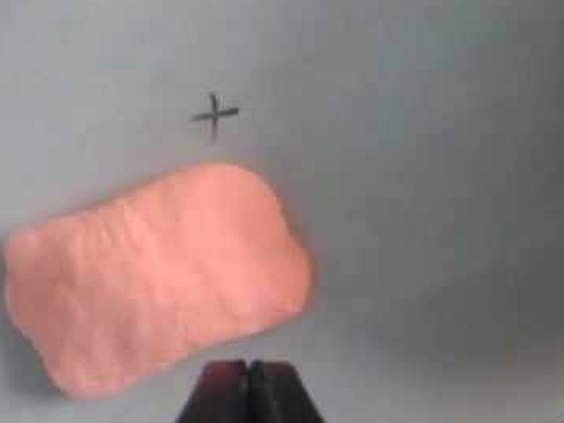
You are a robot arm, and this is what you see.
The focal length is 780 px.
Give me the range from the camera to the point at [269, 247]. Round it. 0.16 m
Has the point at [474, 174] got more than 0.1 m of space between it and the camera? Yes
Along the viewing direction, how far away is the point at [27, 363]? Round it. 0.17 m
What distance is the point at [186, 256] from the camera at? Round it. 0.15 m
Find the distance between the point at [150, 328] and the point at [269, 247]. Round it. 0.03 m
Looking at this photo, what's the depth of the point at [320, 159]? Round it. 0.16 m
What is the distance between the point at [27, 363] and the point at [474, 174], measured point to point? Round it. 0.10 m
